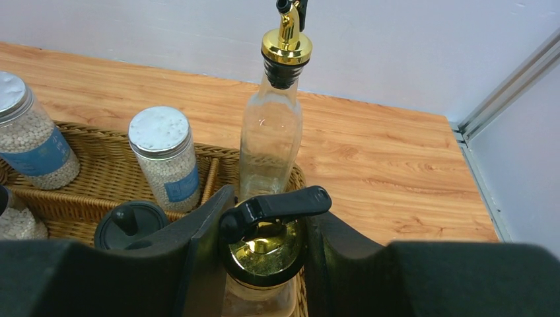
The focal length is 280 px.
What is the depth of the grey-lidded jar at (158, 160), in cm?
27.0
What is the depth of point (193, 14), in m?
0.464
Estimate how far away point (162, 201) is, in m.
0.344
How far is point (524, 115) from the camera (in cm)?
52.3
